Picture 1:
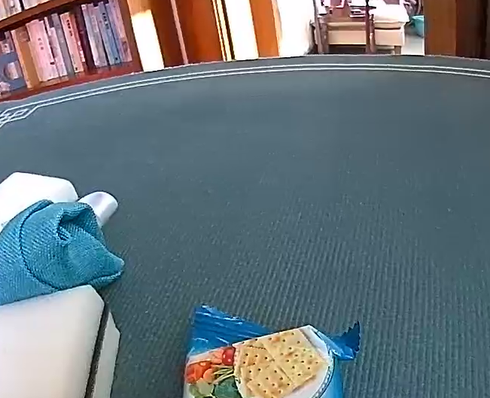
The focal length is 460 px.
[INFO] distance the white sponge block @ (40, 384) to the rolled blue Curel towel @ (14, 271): 4.4 cm.
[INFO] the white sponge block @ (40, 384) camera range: 11.9 cm.
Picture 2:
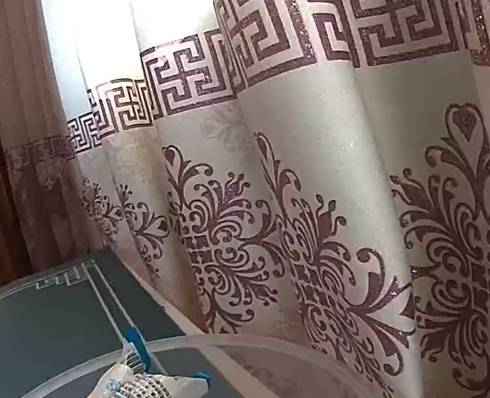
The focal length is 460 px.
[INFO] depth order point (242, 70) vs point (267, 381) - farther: Point (267, 381).
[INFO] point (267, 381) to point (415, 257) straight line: 11.5 cm.
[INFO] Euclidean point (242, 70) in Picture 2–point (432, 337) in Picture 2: 15.2 cm.
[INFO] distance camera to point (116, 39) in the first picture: 124.7 cm.
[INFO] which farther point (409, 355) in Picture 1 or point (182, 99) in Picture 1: Point (182, 99) in Picture 1.
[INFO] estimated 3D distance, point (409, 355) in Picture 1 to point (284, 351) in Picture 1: 4.9 cm.
